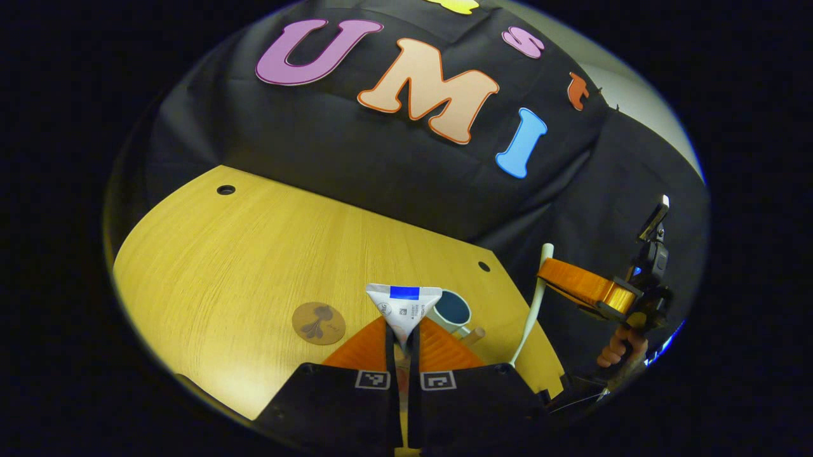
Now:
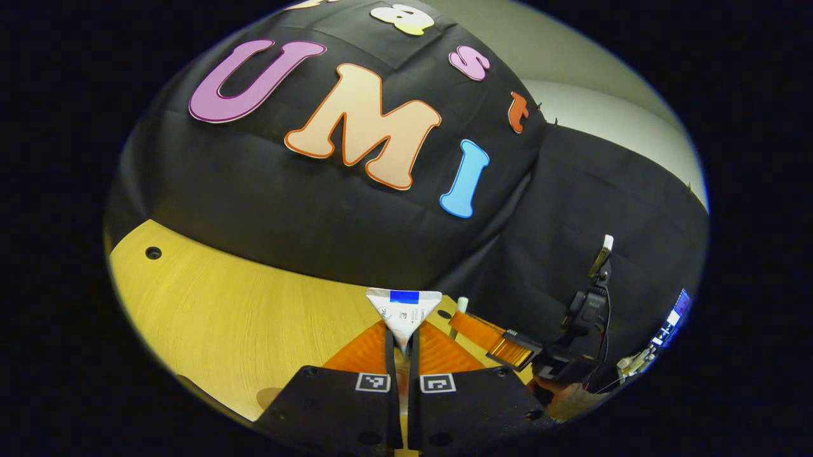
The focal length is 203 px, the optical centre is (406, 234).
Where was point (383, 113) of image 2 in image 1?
[444, 79]
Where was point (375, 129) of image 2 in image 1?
[437, 92]
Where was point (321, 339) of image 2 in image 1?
[370, 261]
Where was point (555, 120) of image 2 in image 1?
[616, 106]
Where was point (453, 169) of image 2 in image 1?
[510, 132]
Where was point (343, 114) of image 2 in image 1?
[408, 78]
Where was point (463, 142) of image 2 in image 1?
[522, 110]
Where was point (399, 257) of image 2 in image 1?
[453, 205]
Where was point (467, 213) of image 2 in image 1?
[522, 174]
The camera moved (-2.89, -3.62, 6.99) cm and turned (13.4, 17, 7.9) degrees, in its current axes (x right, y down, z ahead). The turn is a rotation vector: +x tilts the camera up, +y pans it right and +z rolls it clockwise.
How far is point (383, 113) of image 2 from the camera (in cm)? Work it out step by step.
In image 1: (444, 79)
Lens distortion: too large to triangulate
Depth by eye: about 41.4 cm
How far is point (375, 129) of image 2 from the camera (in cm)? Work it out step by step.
In image 1: (437, 92)
Lens distortion: too large to triangulate
Depth by eye: about 42.4 cm
